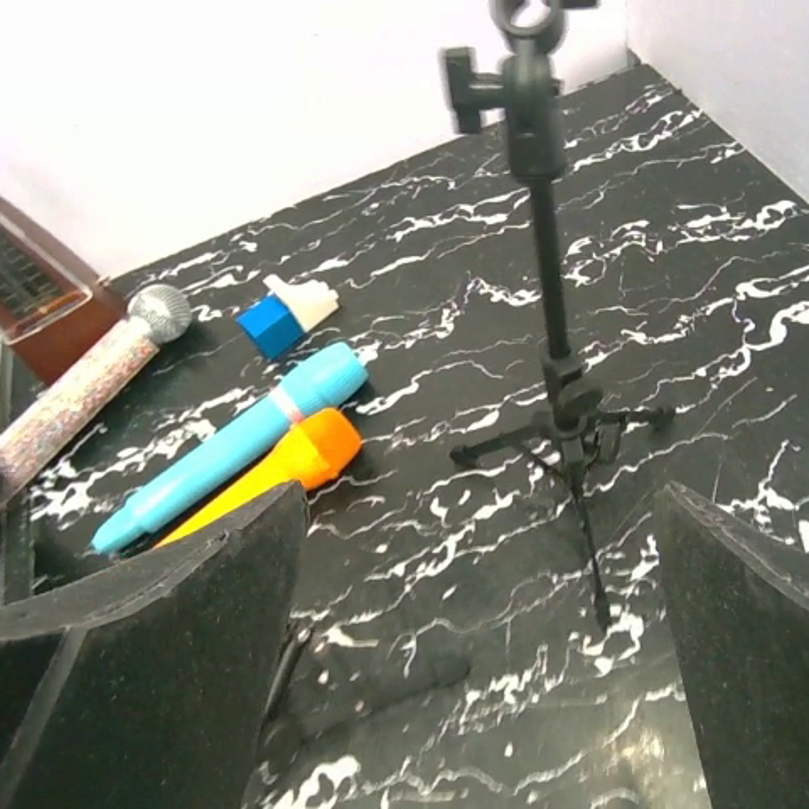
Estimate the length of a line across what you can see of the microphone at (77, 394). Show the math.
Real size ≈ 4.1 cm
Edges: (61, 377), (96, 414)
Size in the image = √((96 - 61)² + (414 - 377)²) = 51 px
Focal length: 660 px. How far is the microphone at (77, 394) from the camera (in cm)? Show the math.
Depth = focal length · real size / size in the image = 660 · 4.1 / 51 = 53.1 cm
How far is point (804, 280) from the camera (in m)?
0.531
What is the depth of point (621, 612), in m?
0.413
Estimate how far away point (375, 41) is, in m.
0.652
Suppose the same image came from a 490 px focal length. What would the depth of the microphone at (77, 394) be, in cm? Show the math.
Depth = focal length · real size / size in the image = 490 · 4.1 / 51 = 39.4 cm
